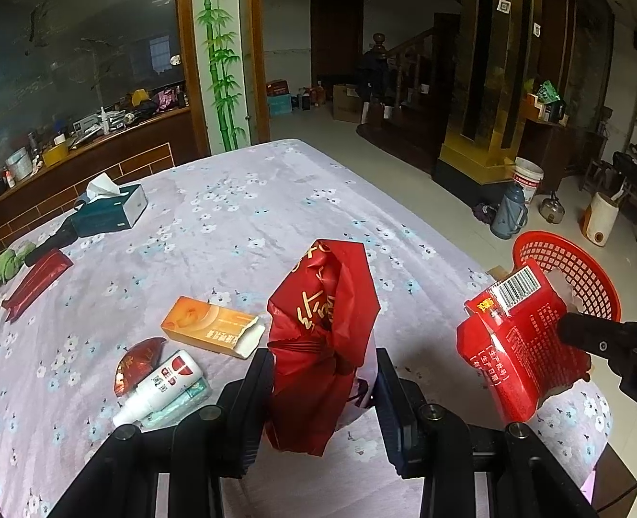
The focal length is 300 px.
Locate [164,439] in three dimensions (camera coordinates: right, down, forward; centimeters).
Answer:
(-4.4, 5.0, 6.3)

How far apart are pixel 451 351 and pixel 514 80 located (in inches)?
80.32

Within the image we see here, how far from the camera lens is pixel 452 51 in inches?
93.85

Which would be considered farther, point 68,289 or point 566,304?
point 68,289

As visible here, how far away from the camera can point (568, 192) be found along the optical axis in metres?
2.35

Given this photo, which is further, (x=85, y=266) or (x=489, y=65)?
(x=489, y=65)

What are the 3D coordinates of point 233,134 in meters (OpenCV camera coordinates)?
(-0.376, -0.556, 1.193)

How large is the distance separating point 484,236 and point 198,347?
1846mm

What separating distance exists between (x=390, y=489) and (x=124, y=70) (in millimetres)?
1342

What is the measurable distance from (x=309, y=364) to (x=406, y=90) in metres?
3.61

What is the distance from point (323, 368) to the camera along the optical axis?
93mm

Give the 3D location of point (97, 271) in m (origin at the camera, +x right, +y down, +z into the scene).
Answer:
(-0.355, 0.013, 0.376)

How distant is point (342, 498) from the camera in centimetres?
16.9

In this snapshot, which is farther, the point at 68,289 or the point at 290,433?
the point at 68,289

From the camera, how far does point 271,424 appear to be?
0.09 m

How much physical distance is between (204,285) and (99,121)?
0.99 m

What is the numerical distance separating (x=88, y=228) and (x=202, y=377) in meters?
0.43

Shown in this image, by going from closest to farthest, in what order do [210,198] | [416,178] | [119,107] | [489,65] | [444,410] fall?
[444,410]
[210,198]
[119,107]
[489,65]
[416,178]

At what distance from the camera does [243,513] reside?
0.516ft

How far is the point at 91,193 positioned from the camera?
17.71 inches

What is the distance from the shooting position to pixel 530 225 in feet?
5.93

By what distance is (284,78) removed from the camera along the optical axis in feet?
13.28

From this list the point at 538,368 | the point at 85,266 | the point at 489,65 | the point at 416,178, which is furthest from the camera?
the point at 416,178
